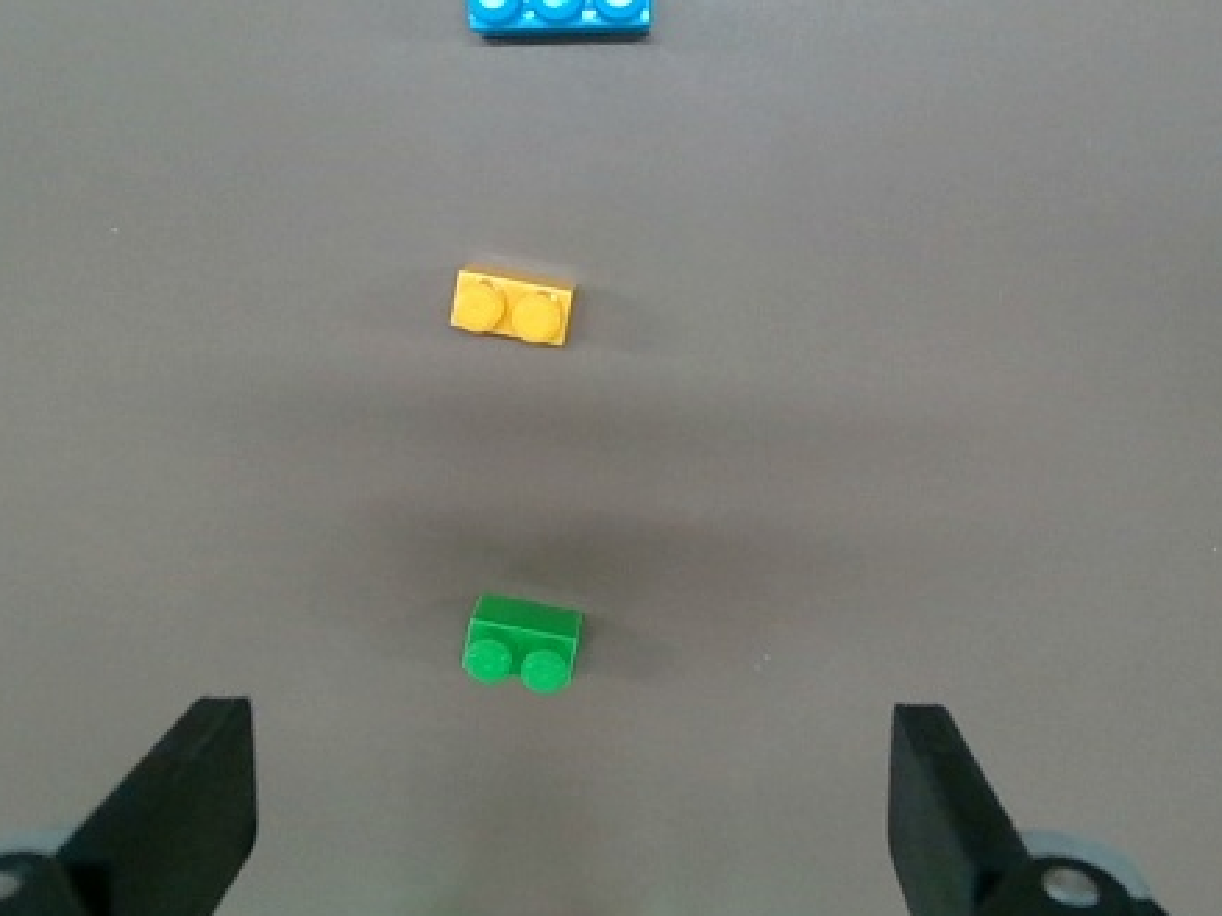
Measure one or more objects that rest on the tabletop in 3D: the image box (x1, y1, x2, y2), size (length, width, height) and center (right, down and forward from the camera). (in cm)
- yellow toy brick: [451, 267, 573, 345]; [6.2, 3.2, 4.7]; [-5.3, -8.6, 59.2] cm
- green toy brick: [462, 596, 582, 693]; [6.1, 3.3, 5.0]; [-5.0, 10.6, 65.0] cm

